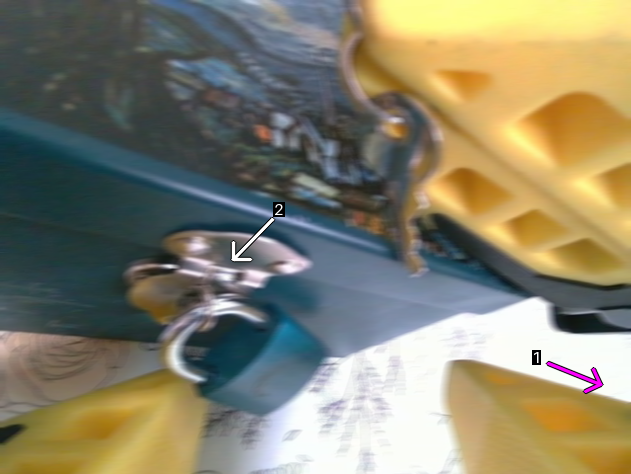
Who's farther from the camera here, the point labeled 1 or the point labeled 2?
the point labeled 1

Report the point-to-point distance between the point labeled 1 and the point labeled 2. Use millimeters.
330 millimetres

